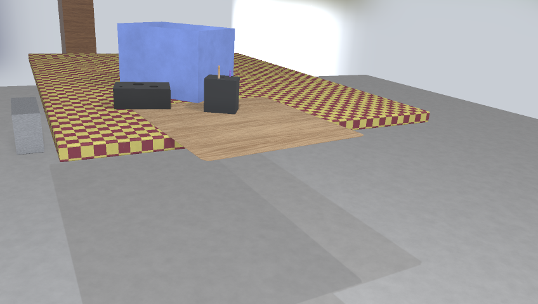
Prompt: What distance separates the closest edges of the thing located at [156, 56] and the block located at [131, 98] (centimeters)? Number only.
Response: 3.0

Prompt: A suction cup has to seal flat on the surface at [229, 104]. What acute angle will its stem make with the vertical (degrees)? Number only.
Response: 90

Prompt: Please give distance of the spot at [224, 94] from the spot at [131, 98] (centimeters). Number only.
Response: 20.9

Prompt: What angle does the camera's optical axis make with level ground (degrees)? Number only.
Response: 19

